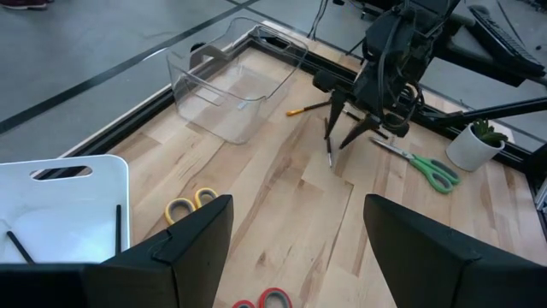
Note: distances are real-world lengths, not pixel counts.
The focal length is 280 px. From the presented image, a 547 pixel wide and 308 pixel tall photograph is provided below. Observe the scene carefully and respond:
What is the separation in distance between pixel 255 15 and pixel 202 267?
10.373 feet

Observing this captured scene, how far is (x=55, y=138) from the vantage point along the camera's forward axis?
4.645ft

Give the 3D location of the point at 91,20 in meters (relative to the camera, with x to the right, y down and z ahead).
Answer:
(-1.453, -1.079, 2.161)

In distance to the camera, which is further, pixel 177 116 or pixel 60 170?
pixel 177 116

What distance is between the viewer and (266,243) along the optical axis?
1.232ft

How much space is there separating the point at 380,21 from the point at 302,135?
23.0 cm

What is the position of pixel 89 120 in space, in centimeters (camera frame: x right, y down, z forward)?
(-104.6, -20.6, 153.8)

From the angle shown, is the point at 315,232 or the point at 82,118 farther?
the point at 82,118

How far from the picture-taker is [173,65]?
1.402 ft

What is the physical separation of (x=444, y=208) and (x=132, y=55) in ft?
7.182

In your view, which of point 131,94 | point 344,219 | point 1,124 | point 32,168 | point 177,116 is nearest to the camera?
point 32,168

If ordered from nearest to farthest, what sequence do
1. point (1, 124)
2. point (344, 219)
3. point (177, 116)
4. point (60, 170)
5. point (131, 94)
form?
point (60, 170), point (344, 219), point (177, 116), point (1, 124), point (131, 94)

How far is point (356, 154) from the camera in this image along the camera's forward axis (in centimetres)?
53.8

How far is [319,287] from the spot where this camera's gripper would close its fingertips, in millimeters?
288

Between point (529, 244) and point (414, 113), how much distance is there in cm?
33.0

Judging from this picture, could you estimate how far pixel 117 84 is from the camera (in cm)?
177.1

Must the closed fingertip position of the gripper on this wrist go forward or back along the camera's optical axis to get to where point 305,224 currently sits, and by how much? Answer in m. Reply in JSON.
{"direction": "forward", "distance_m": 0.299}

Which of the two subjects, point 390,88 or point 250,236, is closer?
point 250,236

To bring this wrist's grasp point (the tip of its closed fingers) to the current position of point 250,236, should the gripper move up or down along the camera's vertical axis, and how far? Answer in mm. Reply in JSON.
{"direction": "down", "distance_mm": 89}

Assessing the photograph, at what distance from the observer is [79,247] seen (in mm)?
317

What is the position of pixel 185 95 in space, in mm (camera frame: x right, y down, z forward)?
(-148, -101, 455)

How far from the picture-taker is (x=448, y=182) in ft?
1.762

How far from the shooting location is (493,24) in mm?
1026

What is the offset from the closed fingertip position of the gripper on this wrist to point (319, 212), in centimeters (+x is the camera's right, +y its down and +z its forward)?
(5.7, 6.7, 32.0)

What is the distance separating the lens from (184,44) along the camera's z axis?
224.0 centimetres

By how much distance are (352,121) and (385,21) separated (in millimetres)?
232

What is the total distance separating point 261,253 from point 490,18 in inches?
51.57
